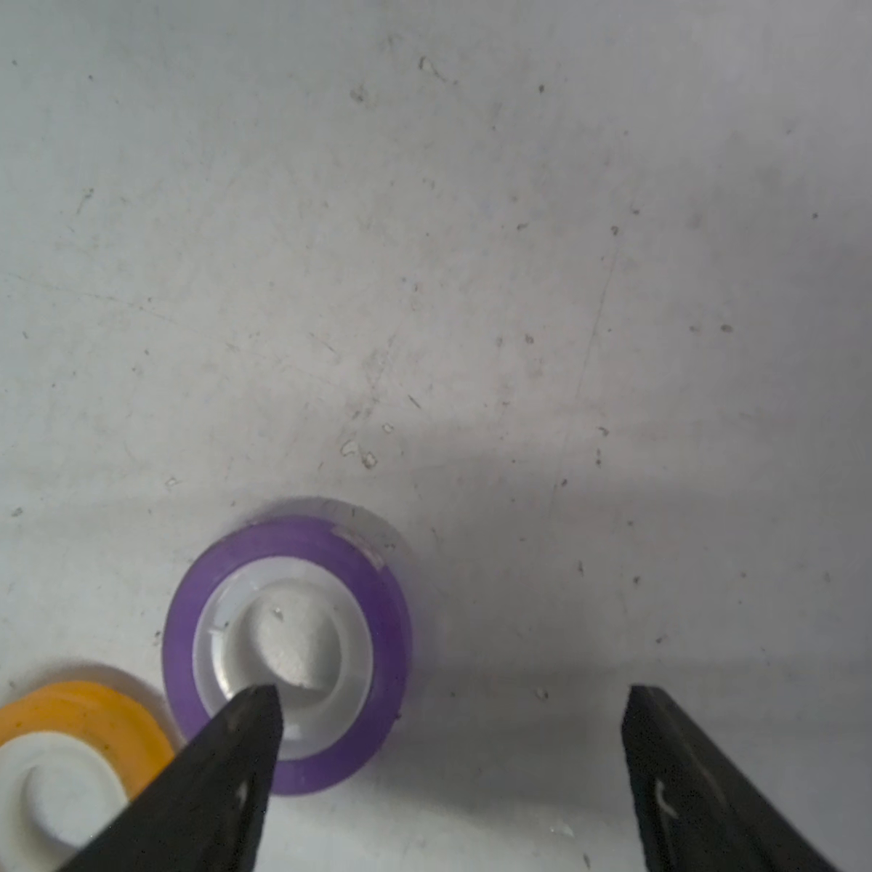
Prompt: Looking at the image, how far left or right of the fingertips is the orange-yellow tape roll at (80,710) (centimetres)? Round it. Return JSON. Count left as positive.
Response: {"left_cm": 8}

